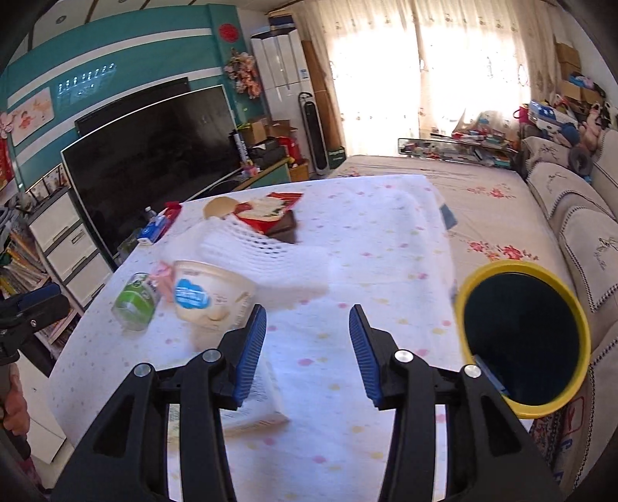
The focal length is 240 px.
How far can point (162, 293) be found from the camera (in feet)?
0.913

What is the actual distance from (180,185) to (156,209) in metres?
0.272

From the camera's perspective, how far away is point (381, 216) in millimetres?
338

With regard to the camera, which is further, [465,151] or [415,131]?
[415,131]

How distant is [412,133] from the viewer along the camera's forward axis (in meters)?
2.243

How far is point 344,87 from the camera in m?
2.255

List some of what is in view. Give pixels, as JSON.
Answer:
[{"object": "yellow-rimmed bin", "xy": [523, 341]}]

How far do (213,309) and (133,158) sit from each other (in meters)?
1.681

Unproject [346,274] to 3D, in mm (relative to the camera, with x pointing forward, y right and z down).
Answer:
(263, 45, 24)

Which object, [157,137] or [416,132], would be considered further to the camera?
[416,132]

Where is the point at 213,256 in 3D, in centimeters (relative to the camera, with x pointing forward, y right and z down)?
(23.6, -9.7, 0.4)

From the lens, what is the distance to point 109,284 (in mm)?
374

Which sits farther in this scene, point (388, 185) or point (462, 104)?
point (462, 104)

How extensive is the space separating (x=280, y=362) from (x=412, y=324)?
4.85 inches

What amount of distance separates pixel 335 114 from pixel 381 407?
295.8 centimetres

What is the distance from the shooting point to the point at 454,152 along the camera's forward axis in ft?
6.081

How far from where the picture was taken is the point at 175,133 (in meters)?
1.458

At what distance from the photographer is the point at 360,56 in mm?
1911
